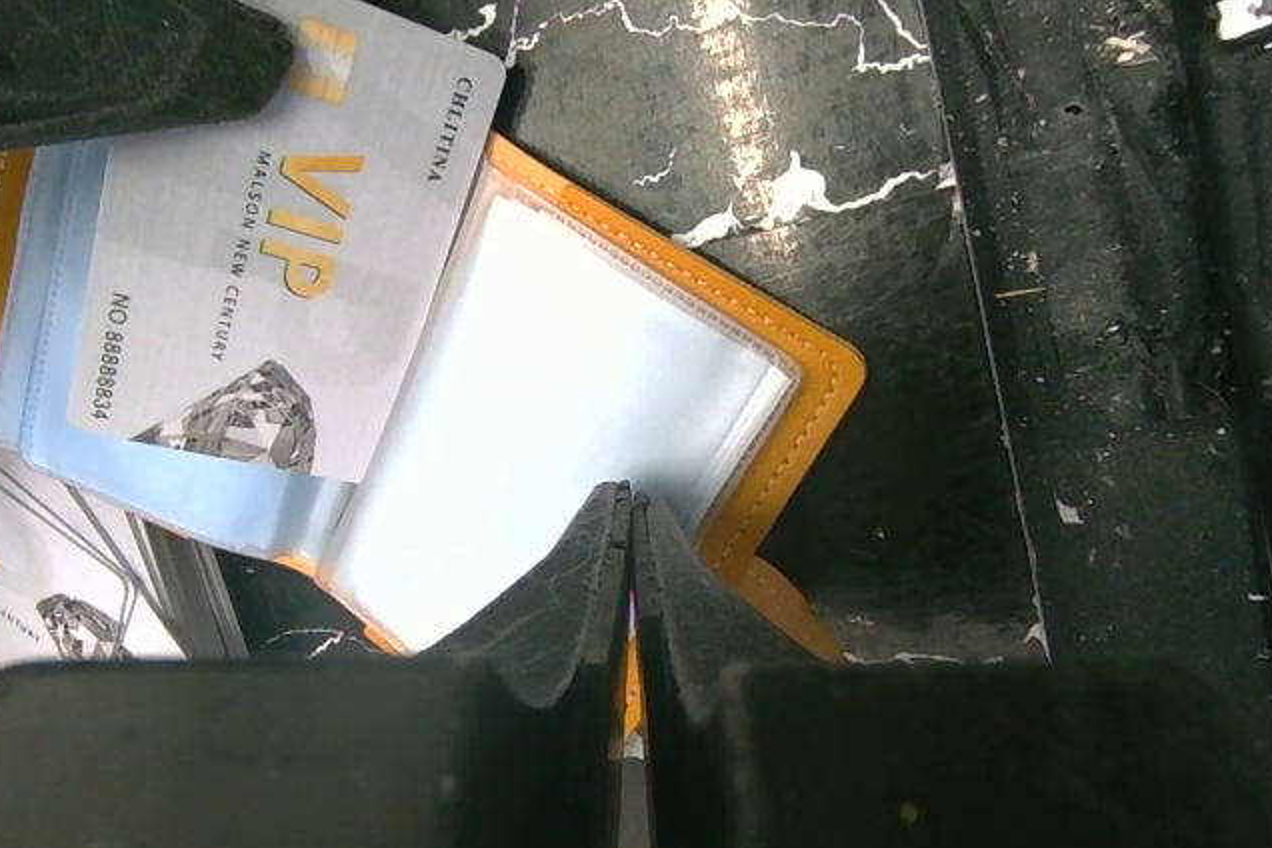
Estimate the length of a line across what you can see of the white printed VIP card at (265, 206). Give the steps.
True size ≈ 5.6 cm
Opposite edges: (105, 174), (450, 243)
Size in pixels = √((450 − 105)² + (243 − 174)²) = 352 px
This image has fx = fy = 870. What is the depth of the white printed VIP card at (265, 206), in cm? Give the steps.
Depth = focal length × true size ÷ size in pixels = 870 × 5.6 ÷ 352 = 13.8 cm
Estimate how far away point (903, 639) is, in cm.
14.8
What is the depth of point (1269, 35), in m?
0.113
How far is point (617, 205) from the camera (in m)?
0.146
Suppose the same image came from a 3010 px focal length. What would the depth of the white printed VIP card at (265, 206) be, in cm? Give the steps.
Depth = focal length × true size ÷ size in pixels = 3010 × 5.6 ÷ 352 = 47.9 cm
